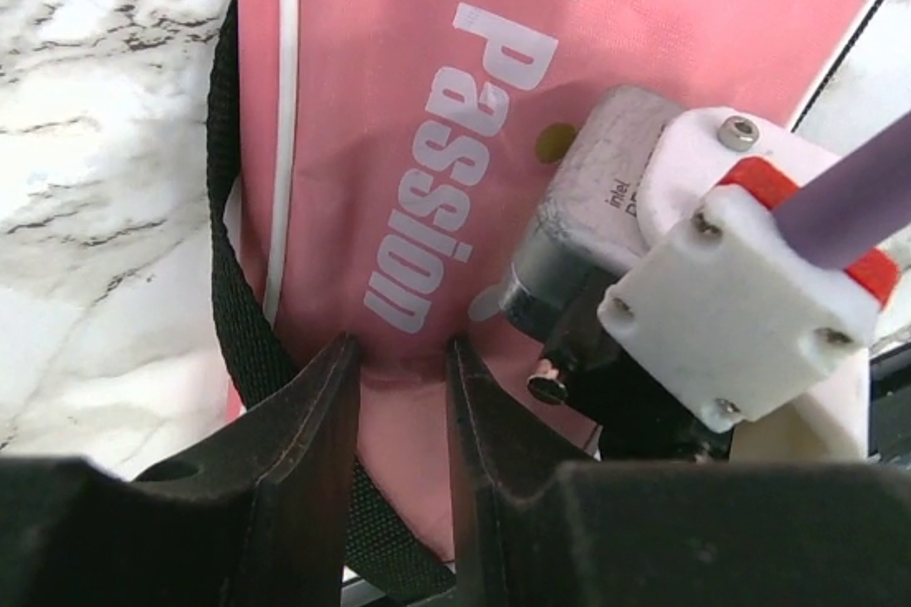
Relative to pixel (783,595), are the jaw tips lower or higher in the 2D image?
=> In the 2D image, the jaw tips appear higher than pixel (783,595).
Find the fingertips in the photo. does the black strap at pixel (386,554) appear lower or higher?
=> The black strap at pixel (386,554) is lower in the photo.
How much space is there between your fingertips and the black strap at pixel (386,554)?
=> The black strap at pixel (386,554) is 6.2 centimetres away.
